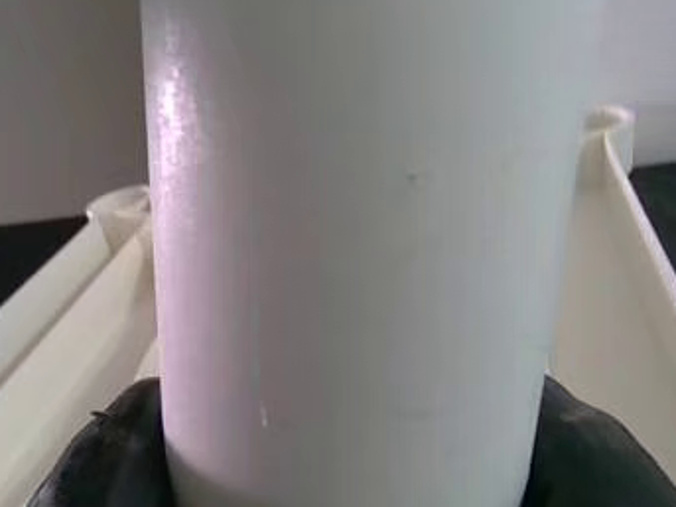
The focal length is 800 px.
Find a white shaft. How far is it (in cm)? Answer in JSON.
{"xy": [371, 46], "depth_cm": 5.8}
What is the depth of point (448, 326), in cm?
6.3
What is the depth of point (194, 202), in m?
0.07
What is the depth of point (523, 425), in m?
0.07
